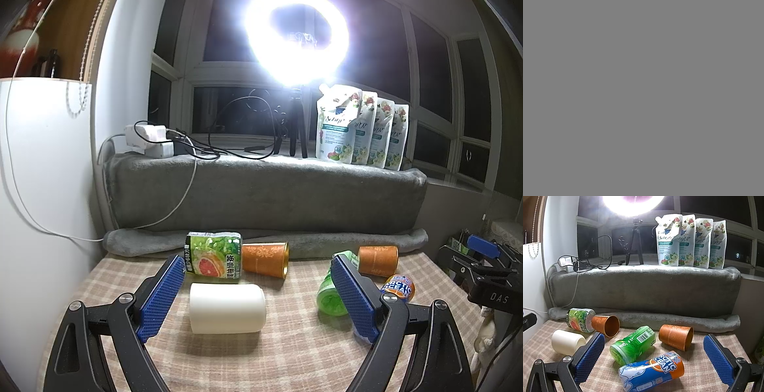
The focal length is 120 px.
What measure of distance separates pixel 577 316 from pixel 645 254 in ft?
3.11

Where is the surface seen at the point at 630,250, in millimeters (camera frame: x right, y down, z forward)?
(-52, -173, 450)

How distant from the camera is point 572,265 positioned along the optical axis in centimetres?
47.2

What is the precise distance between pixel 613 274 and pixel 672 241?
0.835ft

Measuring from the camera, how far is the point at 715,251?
1.367 ft

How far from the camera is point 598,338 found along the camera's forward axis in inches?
3.87

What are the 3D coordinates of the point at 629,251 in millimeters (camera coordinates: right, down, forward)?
(-56, -169, 456)

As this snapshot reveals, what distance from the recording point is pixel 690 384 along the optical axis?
0.20 m

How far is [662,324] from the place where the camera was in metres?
0.38

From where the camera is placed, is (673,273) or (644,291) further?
(644,291)

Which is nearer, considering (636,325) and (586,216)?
(636,325)

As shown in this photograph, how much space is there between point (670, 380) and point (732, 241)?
134.0 centimetres

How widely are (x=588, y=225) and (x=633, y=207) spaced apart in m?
0.68

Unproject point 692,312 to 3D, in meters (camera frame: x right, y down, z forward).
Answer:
(0.173, 0.065, 0.397)

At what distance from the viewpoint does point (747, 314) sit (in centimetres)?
35.2

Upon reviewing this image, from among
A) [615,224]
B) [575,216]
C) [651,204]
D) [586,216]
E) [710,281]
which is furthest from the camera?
[615,224]

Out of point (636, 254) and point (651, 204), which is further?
point (636, 254)

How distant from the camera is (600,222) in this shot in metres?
1.00

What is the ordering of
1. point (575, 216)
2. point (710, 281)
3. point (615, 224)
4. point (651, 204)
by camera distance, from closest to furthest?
point (710, 281), point (651, 204), point (575, 216), point (615, 224)

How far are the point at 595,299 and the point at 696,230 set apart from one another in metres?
0.51

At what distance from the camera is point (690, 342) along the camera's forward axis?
0.32 m

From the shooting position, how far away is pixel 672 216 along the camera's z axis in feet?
1.31

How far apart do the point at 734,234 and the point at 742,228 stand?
0.14m
